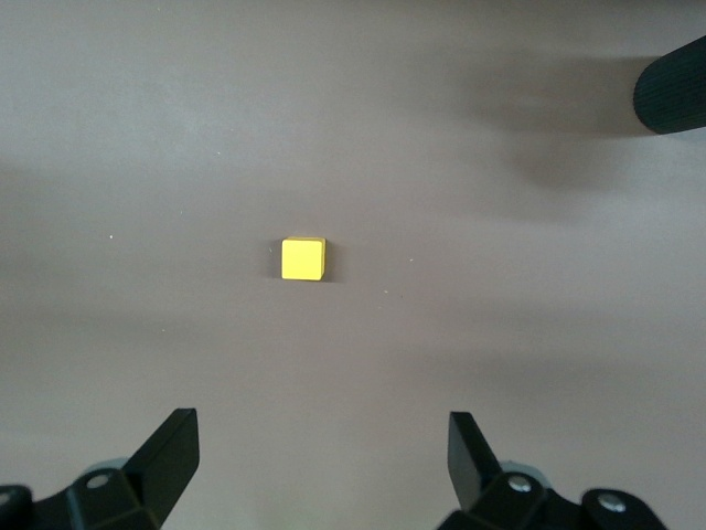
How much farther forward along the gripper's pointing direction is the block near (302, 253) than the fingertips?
Roughly 37.3 cm.
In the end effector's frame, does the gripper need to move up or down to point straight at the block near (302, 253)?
Up.
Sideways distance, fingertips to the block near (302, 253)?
5.1 cm left.
